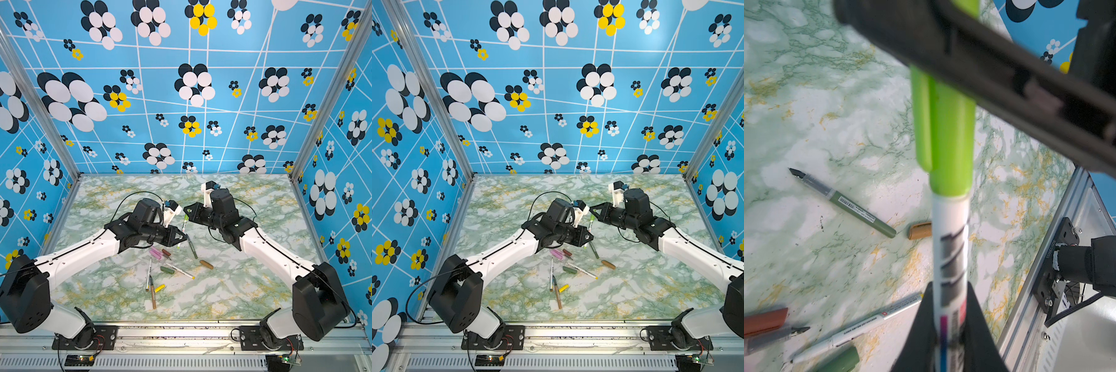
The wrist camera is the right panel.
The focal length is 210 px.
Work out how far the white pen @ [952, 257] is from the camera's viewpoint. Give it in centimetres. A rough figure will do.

About 6 cm

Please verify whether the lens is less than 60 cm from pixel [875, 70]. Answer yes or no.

Yes

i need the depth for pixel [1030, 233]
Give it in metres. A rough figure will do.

About 0.39 m

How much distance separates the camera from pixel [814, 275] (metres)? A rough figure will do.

About 0.21 m

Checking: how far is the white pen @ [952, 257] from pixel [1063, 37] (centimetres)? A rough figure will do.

About 62 cm

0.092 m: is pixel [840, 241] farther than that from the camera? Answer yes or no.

Yes

